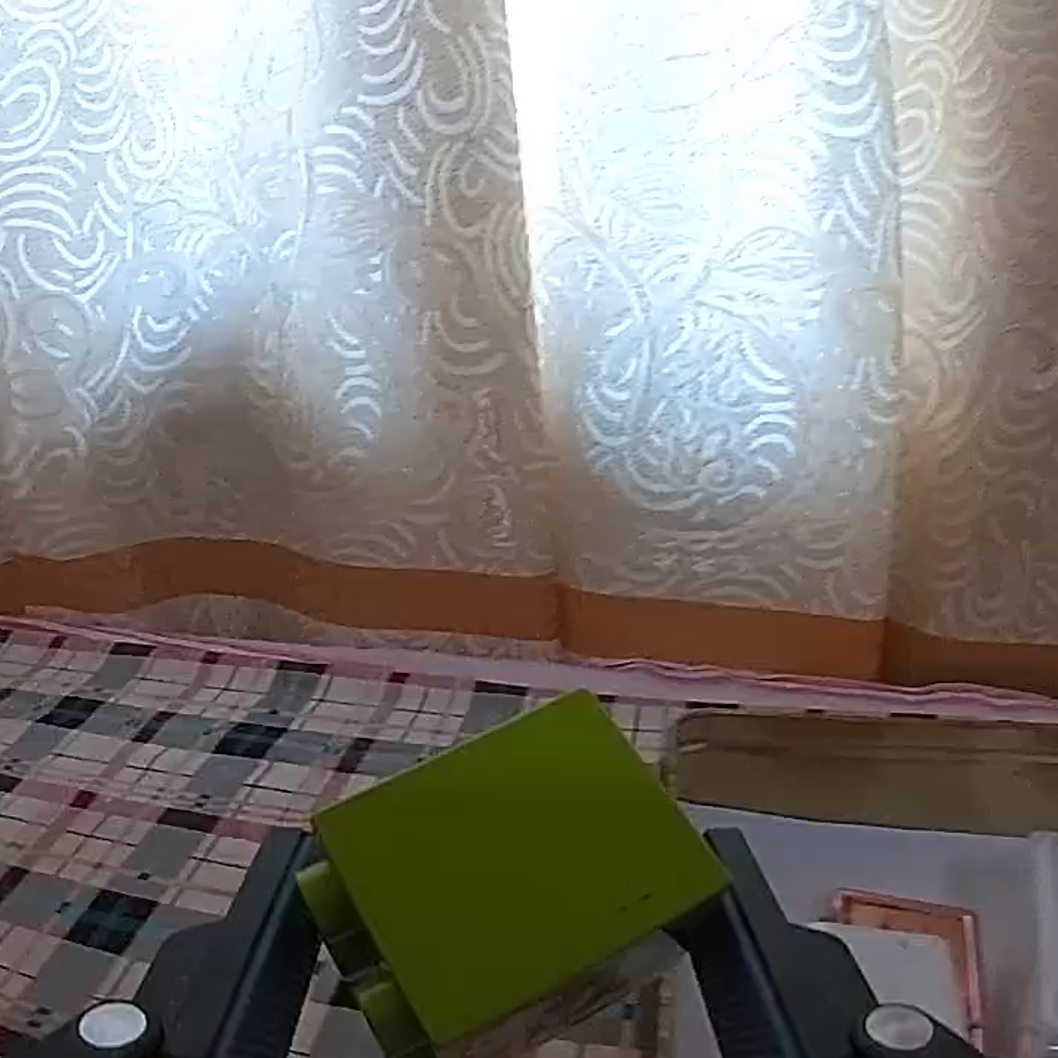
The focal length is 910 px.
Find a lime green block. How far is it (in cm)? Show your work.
Pixel: (516, 861)
Endpoints: (336, 961), (654, 774)
Apparent size = √((654 - 336)² + (961 - 774)²) = 369 px
True size ≈ 4.2 cm
Depth = focal length · true size / apparent size = 910 · 4.2 / 369 = 10.4 cm
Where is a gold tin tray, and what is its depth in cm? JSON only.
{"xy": [928, 774], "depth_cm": 25.8}
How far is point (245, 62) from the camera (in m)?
0.335
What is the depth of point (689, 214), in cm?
30.7
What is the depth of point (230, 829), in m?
0.285
